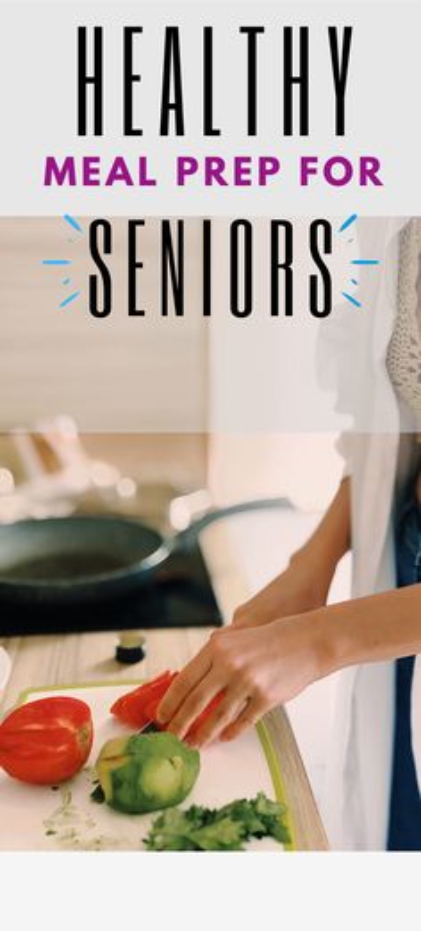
length (the sliced red pepper at <150, 701>) ... 0.10 meters
estimated depth of the sliced red pepper at <150, 701> ... 1.42 meters
